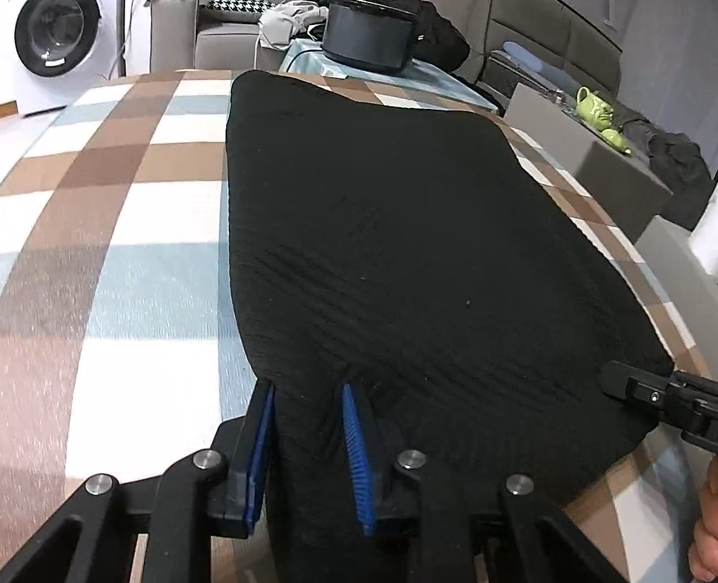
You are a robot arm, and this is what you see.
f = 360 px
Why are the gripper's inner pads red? They're blue, not red.
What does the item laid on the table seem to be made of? It seems to be made of a soft, ribbed fabric.
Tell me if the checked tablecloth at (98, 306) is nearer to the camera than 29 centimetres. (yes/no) Yes.
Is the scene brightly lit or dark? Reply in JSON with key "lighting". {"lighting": "bright"}
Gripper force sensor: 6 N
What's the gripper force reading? 6 N
